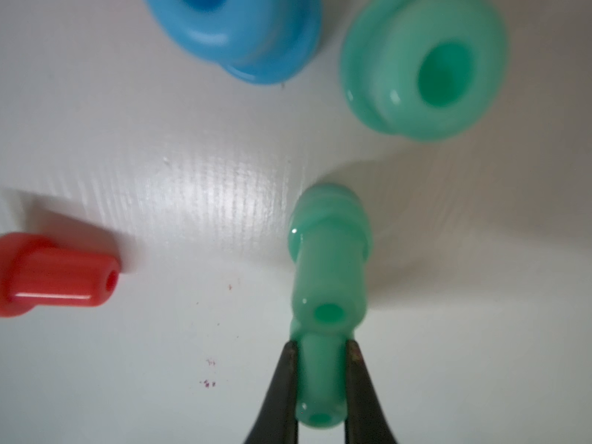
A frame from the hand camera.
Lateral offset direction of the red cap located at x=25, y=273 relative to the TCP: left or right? left
